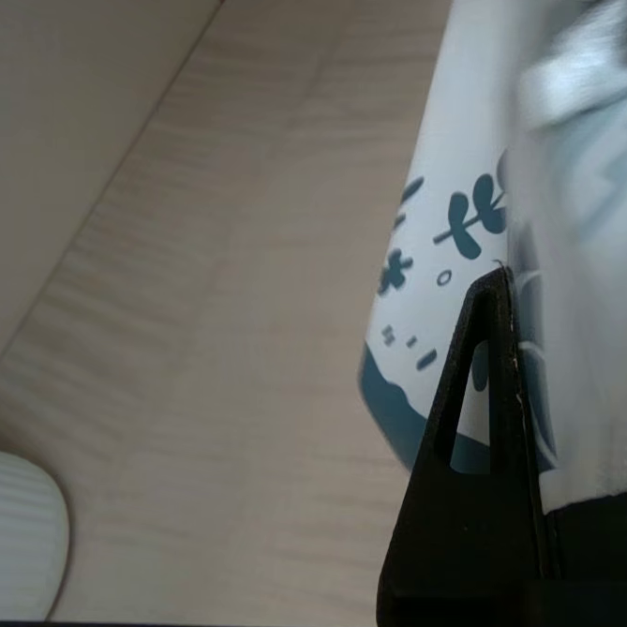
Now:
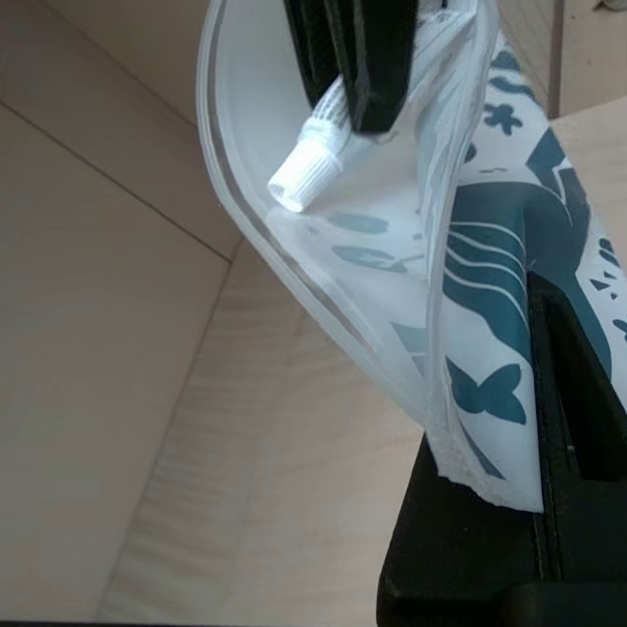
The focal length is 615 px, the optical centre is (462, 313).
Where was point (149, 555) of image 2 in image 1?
[73, 309]
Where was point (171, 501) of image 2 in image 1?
[109, 254]
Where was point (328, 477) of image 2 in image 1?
[326, 260]
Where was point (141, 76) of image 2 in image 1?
out of view
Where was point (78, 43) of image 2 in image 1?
out of view
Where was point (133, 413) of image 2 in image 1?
[73, 140]
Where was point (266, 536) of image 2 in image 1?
[235, 312]
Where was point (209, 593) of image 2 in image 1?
[151, 363]
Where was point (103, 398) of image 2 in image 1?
[38, 108]
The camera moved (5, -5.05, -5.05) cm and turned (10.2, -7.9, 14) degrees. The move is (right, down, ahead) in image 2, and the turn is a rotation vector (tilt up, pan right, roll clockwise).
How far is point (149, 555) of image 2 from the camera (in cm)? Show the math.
In image 1: (73, 309)
Lens distortion: small
Without the rotation = (73, 309) rotated by (-10.2, 7.9, -14) degrees = (197, 496)
Shift in y = 496 - 555 = -59 px
Pixels from centre = 496 - 313 = 183 px
Depth = (focal length × move down - pixels from centre × move ahead) / shift = (615 × (-5.05) - 183 × (-5.05)) / (-59) = (-3105.75 - (-924.15)) / (-59) = -2181.6 / (-59) = 37.0 cm
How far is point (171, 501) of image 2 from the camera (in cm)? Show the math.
In image 1: (109, 254)
Lens distortion: small
Without the rotation = (109, 254) rotated by (-10.2, 7.9, -14) degrees = (220, 436)
Shift in y = 436 - 501 = -65 px
Pixels from centre = 436 - 313 = 123 px
Depth = (focal length × move down - pixels from centre × move ahead) / shift = (615 × (-5.05) - 123 × (-5.05)) / (-65) = (-3105.75 - (-621.15)) / (-65) = -2484.6 / (-65) = 38.2 cm
